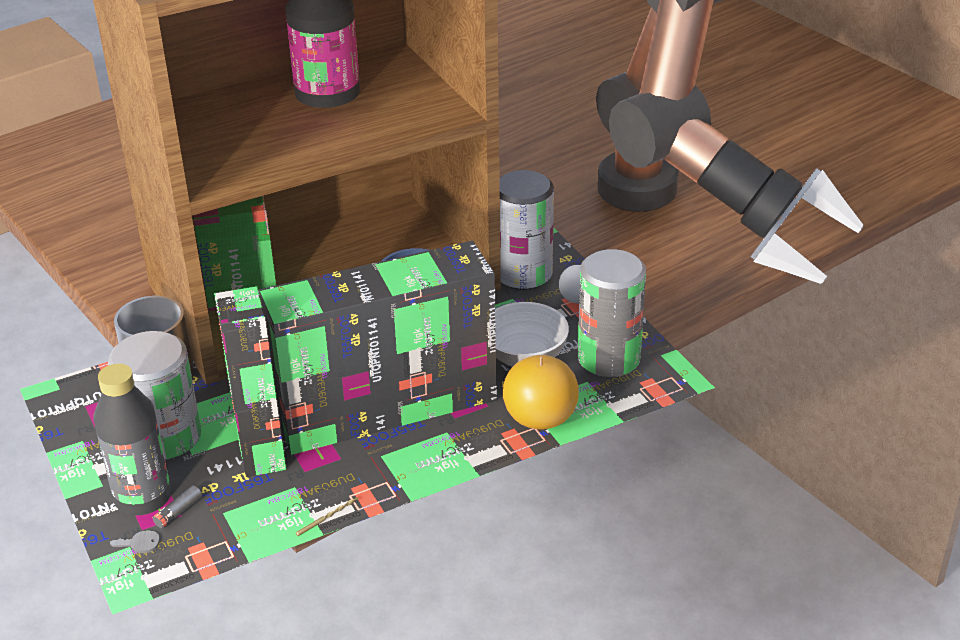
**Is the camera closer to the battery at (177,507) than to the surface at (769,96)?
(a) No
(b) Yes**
b

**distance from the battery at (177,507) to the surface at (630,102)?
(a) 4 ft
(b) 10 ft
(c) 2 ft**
c

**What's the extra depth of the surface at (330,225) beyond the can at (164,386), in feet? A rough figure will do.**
1 ft.

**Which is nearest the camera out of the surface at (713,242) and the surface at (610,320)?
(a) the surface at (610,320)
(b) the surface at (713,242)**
a

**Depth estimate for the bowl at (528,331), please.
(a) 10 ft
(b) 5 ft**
b

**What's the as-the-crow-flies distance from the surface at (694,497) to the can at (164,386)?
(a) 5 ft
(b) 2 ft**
a

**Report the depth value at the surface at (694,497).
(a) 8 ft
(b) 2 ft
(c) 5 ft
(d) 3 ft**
a

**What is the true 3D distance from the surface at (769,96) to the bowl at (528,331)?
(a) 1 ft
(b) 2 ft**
b

